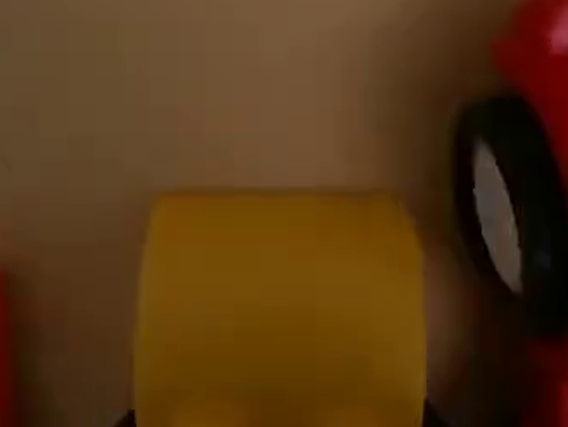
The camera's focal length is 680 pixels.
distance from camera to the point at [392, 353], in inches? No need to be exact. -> The point at [392, 353] sits 3 in from the camera.
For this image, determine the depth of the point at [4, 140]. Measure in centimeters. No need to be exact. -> In camera coordinates, the point at [4, 140] has a depth of 8 cm.
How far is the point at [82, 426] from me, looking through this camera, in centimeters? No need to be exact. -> The point at [82, 426] appears at a camera distance of 10 cm.
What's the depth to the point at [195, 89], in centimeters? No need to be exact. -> From the lens, the point at [195, 89] is about 8 cm away.
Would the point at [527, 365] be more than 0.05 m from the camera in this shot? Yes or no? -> yes
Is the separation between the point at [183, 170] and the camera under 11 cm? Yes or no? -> yes
